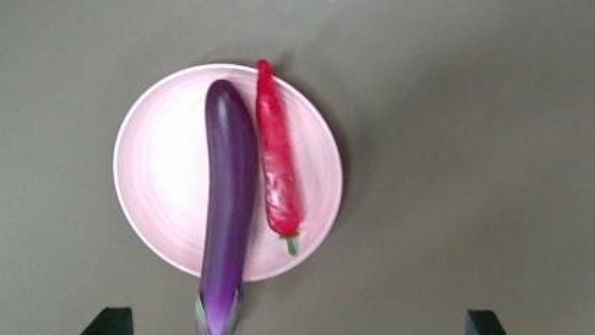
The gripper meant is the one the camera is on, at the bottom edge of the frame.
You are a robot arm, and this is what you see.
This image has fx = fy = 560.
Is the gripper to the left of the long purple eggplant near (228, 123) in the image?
No.

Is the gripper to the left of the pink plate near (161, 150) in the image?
No.

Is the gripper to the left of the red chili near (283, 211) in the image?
No.

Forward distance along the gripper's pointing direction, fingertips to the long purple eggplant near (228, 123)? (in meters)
That'd be 0.291 m.

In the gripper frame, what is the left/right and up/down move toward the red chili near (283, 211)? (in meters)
Move the gripper 0.037 m left and 0.052 m down.

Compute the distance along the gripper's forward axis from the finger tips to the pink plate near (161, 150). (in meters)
0.333 m forward.

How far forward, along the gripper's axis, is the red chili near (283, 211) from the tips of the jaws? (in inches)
About 12.3 in.

